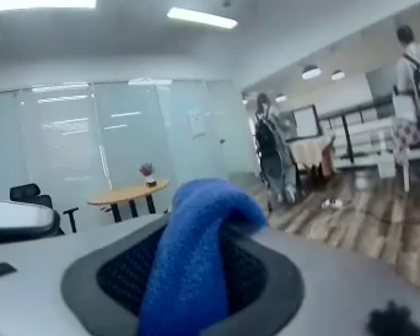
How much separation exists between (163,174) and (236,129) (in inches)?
76.70

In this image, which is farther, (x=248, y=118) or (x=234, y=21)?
(x=248, y=118)

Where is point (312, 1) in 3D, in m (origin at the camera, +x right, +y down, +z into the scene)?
(1.912, -2.740, 2.214)

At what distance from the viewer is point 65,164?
7.176 feet

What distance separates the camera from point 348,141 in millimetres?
2827

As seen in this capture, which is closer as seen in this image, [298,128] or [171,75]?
[298,128]

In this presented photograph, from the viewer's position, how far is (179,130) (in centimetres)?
322.1

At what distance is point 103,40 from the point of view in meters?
2.368

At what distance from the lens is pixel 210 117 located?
3.628 meters

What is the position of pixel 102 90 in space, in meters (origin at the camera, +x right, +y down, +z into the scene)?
(-1.693, -1.171, 2.430)

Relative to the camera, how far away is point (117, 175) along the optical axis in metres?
2.598

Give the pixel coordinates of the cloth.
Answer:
[184,280]

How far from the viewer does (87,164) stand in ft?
7.765

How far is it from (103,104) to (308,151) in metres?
3.090

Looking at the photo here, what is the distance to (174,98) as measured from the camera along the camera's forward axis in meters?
3.171

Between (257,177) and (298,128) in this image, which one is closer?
(298,128)

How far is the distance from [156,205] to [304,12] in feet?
13.842

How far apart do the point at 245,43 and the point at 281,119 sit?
231.4cm
